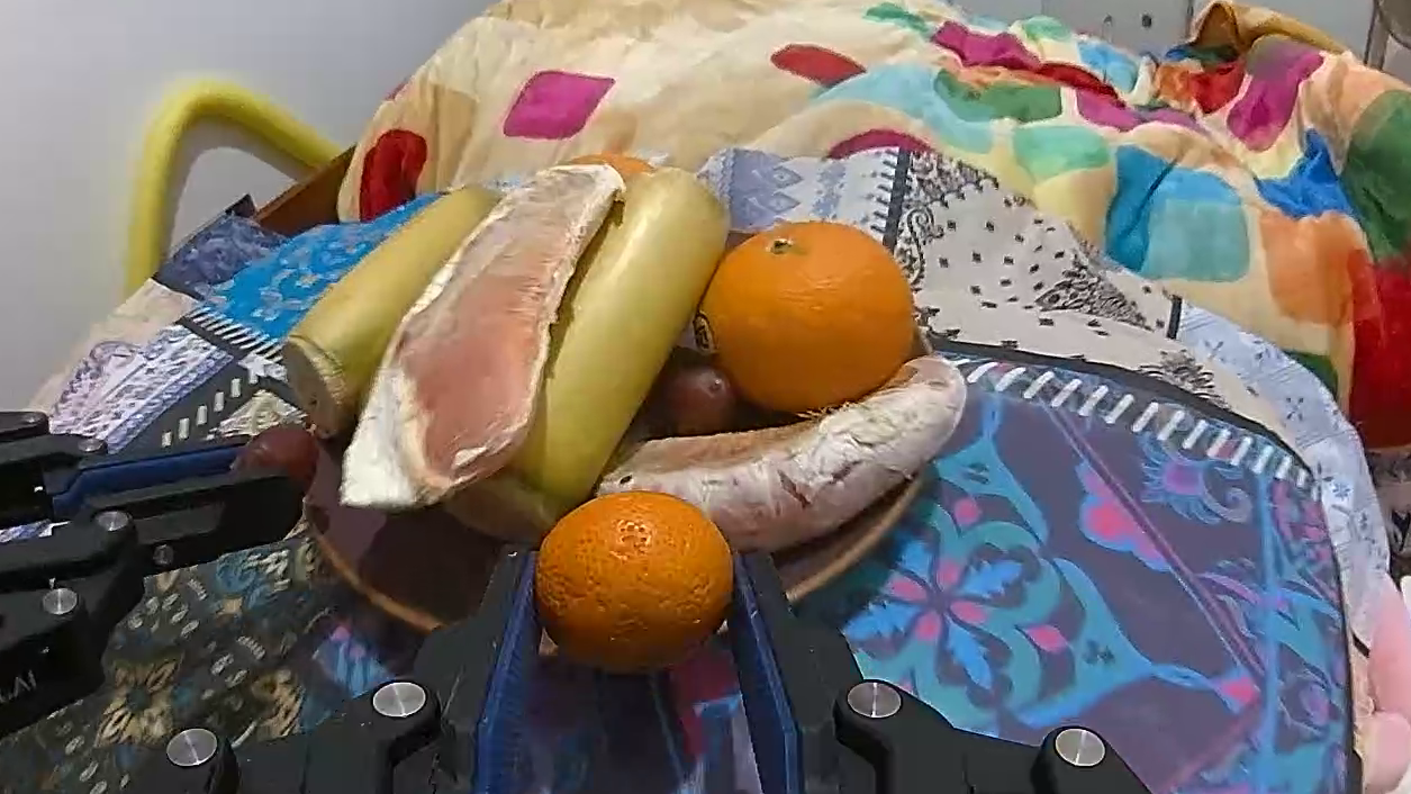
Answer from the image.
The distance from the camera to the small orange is ten centimetres.
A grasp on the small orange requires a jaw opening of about three centimetres.
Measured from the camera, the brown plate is fourteen centimetres away.
